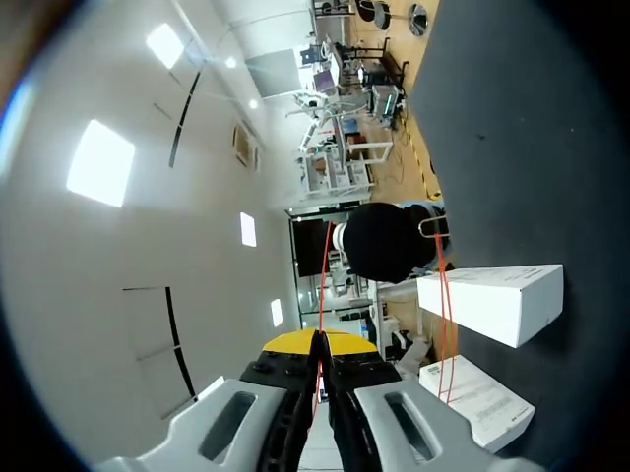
Looking at this photo, is the spot at pixel (x=393, y=349) or the spot at pixel (x=466, y=163) farther from where the picture was taken? the spot at pixel (x=393, y=349)
Check whether the distance from the camera to the spot at pixel (x=392, y=321) is below 470 cm. True or false? true
Please report the distance between the lens and the spot at pixel (x=235, y=198). Round it. 333 cm
From this vantage point, how far off is the spot at pixel (x=157, y=226)? Round it. 152 cm
If I drew a straight line from the spot at pixel (x=393, y=349) to the spot at pixel (x=180, y=293), how long would it be? Round it. 301 cm
Checking: how far is the spot at pixel (x=180, y=293) from my camera right now? Round it. 175 cm
Checking: how far is the spot at pixel (x=379, y=332) from my camera right now? Round it. 172 cm
Calculate the distance from the spot at pixel (x=466, y=163) to the spot at pixel (x=235, y=198). Round it. 354 cm
